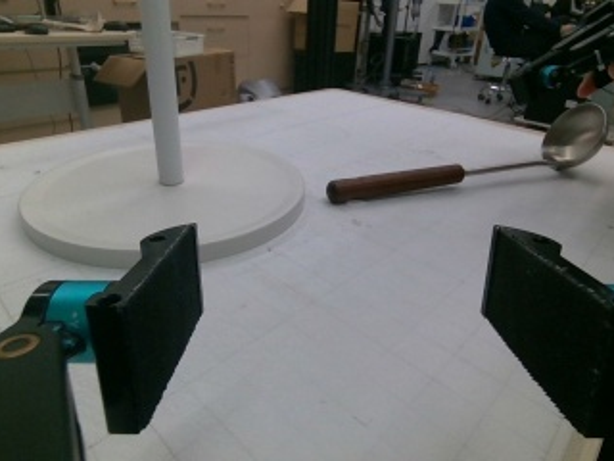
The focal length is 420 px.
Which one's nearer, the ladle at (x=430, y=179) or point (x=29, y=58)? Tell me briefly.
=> The ladle at (x=430, y=179) is closer to the camera.
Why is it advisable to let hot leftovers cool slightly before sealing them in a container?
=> Letting them cool slightly reduces the steam and condensation trapped inside the container.
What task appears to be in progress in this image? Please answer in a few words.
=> Robotic manipulation of a kitchen utensil
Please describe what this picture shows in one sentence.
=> Two black gripper fingers are open above a white table holding a ladle with a wooden handle and a round white base with an upright pole, with a cluttered workspace in the background.
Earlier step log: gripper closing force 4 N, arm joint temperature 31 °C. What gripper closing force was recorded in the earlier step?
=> The recorded gripper closing force was 4 N.
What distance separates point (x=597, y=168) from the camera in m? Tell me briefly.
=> It's about 0.464 m away.
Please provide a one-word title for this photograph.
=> Workbench
